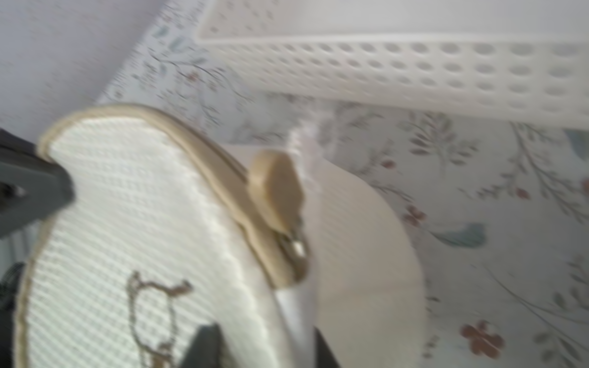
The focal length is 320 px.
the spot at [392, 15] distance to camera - 28.2 cm
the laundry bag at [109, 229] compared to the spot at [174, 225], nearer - The spot at [174, 225]
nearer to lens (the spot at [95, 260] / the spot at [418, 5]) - The spot at [95, 260]
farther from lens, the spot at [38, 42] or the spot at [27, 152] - The spot at [38, 42]
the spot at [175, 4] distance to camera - 49.4 cm
